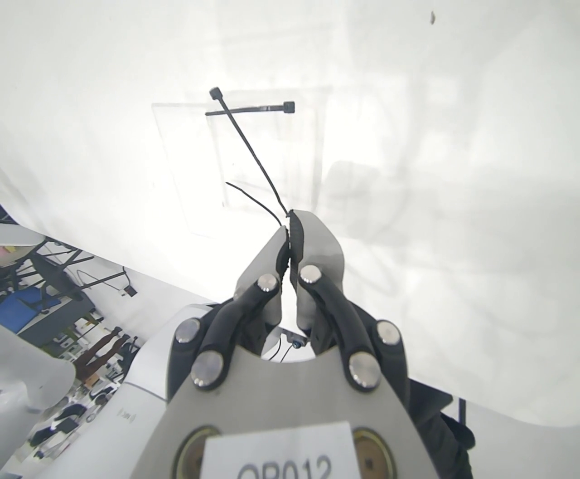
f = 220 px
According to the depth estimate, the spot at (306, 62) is 12 centimeters from the camera.
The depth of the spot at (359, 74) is 11 centimeters.
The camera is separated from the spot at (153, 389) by 40 centimeters.
